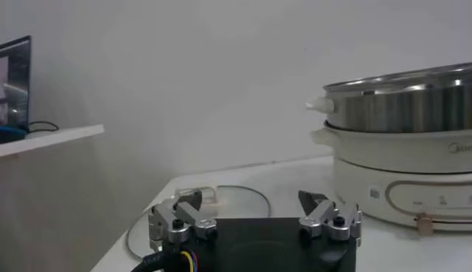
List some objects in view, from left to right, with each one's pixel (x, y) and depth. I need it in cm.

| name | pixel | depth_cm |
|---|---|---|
| white wall shelf | [37, 140] | 41.0 |
| white electric cooker | [401, 143] | 32.4 |
| stainless steel steamer pot | [436, 99] | 29.2 |

